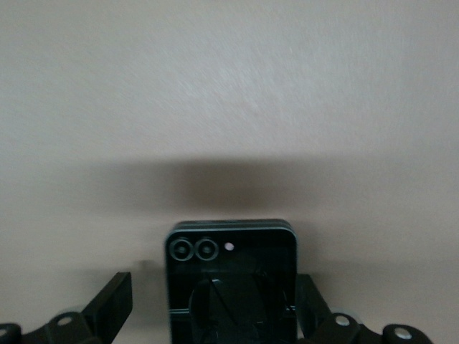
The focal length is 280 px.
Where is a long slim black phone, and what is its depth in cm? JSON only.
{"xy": [232, 269], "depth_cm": 13.6}
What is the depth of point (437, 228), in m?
0.15
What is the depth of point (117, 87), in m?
0.14
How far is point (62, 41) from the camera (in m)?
0.14
